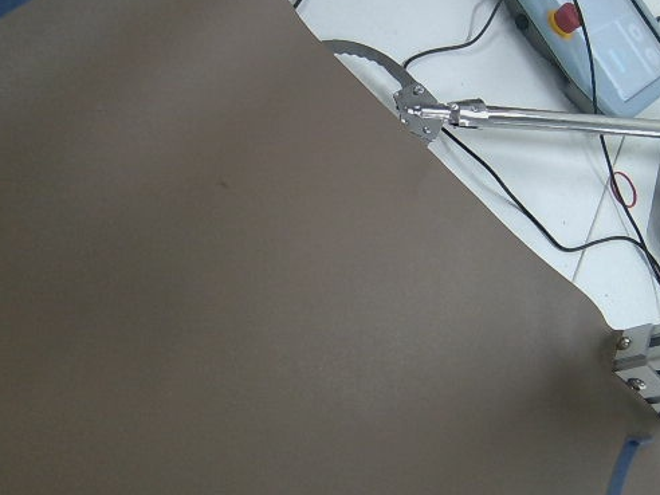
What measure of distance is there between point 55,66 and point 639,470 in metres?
0.39

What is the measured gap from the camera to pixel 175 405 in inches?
9.76

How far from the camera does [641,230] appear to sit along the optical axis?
26.08 inches

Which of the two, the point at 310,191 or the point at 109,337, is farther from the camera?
the point at 310,191

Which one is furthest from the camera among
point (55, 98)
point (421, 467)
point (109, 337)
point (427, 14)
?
point (427, 14)

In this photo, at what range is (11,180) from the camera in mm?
246

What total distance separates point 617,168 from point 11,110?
615mm

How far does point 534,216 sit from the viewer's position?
0.58 meters

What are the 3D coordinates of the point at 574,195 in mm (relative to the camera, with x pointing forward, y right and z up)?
(621, 244, 52)

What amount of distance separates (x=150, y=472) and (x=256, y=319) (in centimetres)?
7.7

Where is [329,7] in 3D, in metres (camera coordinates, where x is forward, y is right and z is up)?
(0.534, -0.001, 0.205)

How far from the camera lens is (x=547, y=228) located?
582 millimetres

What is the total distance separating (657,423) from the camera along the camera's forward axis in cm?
39.4

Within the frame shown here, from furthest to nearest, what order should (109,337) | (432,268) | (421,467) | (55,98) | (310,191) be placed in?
(432,268), (310,191), (421,467), (55,98), (109,337)

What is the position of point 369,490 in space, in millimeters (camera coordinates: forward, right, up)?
(278, 18, -109)

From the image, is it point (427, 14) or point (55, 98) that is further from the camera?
point (427, 14)

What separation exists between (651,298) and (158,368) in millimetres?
544

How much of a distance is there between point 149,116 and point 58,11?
0.06 meters

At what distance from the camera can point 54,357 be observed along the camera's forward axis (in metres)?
0.23

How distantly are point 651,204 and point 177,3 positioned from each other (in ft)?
1.89

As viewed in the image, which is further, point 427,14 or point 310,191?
point 427,14

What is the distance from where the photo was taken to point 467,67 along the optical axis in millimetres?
606

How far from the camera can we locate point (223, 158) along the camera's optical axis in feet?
0.98
